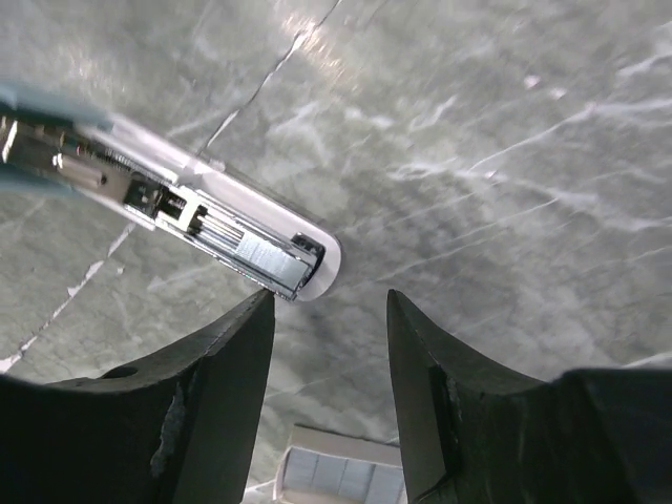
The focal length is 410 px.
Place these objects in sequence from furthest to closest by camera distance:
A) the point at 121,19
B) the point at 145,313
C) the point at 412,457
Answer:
the point at 145,313 > the point at 121,19 > the point at 412,457

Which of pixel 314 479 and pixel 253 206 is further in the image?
pixel 314 479

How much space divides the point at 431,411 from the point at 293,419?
0.419ft

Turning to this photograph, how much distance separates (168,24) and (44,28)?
0.047 meters

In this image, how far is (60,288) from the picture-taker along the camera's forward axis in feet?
0.576

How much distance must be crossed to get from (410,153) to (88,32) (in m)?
0.128

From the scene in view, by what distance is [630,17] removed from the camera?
5.64 inches

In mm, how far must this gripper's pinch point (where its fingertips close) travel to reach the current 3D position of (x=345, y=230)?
31

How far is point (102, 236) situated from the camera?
17.0cm

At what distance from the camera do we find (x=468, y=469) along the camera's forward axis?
6.0 cm

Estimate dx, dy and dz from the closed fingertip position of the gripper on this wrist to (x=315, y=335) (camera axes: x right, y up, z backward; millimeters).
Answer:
(-7, -18, -26)

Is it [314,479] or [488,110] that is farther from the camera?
[314,479]

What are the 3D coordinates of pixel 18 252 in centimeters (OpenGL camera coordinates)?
(-13.7, -0.1, -17.3)

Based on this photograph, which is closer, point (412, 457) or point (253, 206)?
point (412, 457)

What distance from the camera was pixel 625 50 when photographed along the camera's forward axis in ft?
0.478

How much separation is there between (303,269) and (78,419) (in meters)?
0.101

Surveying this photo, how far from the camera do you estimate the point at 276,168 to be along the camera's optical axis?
0.160 metres

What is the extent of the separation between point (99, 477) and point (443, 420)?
4.8cm

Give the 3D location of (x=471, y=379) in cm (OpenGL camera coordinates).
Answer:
(2.3, -2.3, -7.3)

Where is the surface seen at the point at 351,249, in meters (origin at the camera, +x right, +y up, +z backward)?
(0.003, 0.000, -0.166)

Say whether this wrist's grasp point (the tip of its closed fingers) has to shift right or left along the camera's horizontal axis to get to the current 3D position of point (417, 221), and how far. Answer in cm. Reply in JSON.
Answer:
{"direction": "right", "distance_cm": 3.4}

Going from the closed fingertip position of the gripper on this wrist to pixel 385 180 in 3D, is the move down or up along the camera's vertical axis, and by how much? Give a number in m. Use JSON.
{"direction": "up", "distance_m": 0.045}

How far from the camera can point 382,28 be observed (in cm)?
14.7

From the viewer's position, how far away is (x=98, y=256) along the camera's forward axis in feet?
0.563

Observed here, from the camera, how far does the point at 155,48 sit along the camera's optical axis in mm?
152

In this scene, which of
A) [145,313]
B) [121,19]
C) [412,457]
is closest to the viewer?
[412,457]
